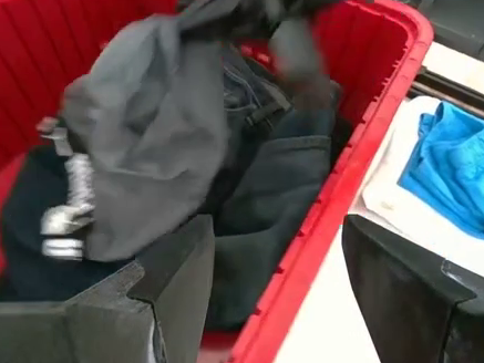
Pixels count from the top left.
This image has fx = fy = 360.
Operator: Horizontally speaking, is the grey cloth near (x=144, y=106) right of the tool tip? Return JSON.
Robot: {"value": false}
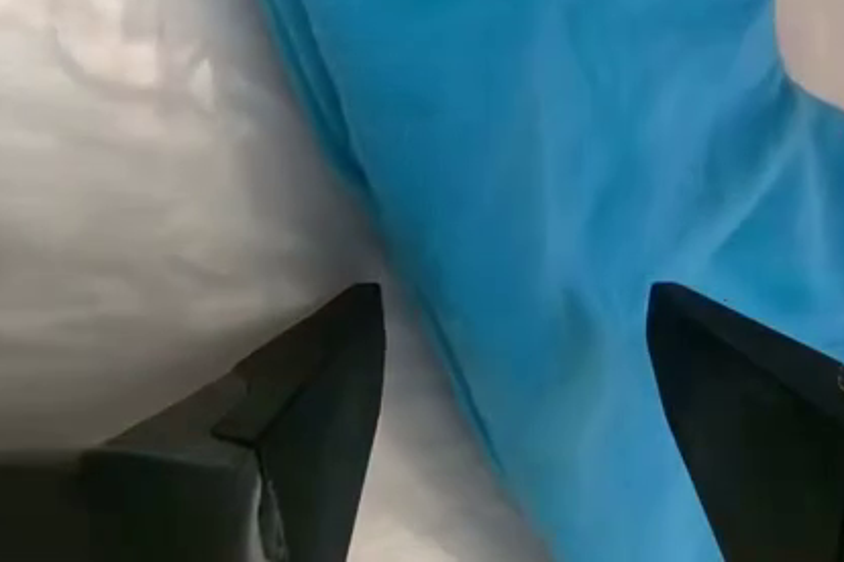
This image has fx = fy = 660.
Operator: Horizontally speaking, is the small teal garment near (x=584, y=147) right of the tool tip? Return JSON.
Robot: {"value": true}
